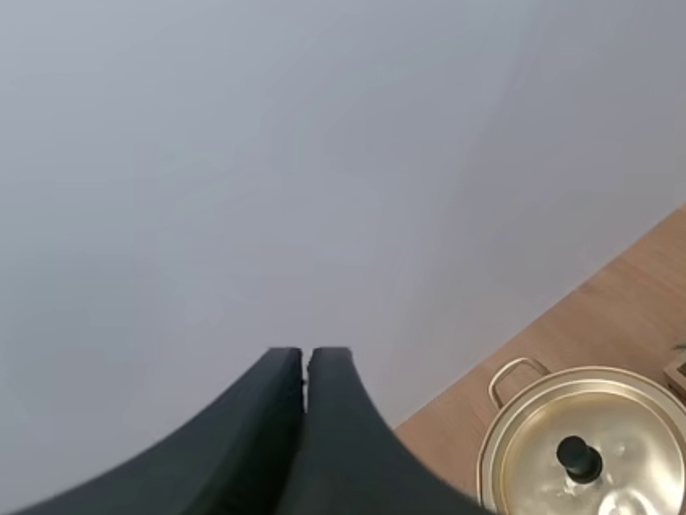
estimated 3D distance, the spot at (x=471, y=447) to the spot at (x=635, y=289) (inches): 8.5
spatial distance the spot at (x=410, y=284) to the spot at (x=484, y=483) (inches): 7.0
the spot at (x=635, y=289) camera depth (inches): 23.1
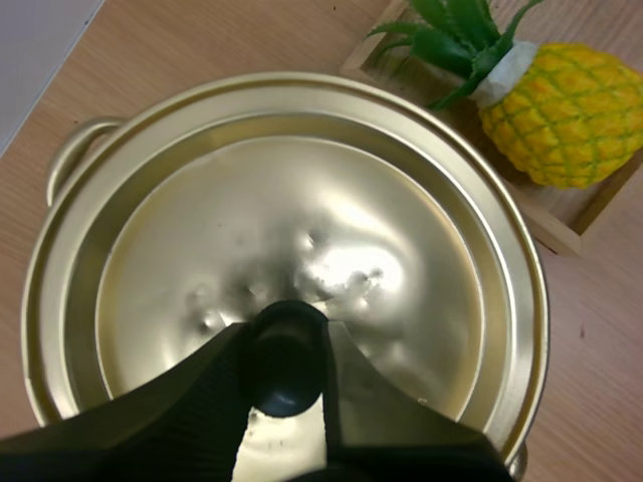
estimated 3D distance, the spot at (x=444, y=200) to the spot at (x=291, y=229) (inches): 2.1
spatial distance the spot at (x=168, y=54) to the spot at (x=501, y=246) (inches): 8.6
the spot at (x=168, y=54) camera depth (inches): 9.2
